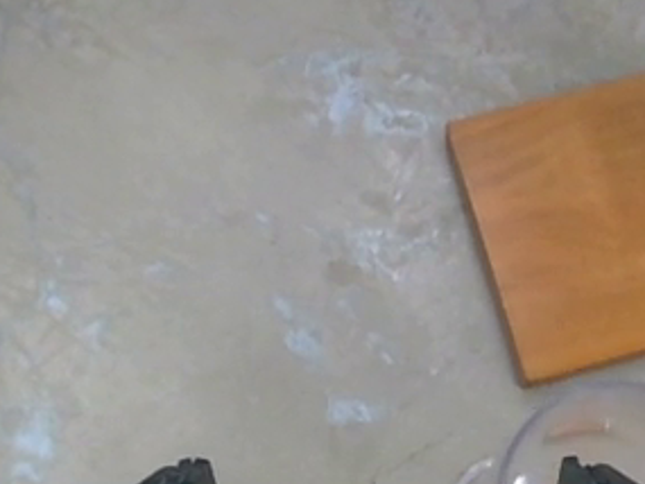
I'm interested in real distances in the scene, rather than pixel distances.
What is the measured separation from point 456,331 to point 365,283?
4.5cm

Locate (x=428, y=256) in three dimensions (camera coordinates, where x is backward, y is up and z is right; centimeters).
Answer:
(-43.7, -0.7, 4.8)

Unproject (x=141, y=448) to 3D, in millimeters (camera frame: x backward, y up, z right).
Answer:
(-422, -88, -76)

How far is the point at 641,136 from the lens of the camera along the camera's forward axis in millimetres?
423

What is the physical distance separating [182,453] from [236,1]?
218 mm

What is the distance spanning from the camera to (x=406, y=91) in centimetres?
46.3

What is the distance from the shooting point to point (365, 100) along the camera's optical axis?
1.522 feet

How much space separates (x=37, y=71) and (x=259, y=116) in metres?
0.111

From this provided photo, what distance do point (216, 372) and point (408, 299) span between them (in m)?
0.089

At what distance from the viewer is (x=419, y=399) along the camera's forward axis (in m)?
0.417

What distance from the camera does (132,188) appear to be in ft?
1.512

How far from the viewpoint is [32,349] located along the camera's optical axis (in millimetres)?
441

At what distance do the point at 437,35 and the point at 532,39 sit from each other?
0.045 metres

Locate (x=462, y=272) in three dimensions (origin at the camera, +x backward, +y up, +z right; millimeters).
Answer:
(-433, -14, 63)

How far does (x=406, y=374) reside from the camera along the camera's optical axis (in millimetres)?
421

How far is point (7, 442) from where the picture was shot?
42.9 centimetres

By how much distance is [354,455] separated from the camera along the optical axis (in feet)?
1.353

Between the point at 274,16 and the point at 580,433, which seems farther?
the point at 274,16

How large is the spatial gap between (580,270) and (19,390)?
24.8 cm
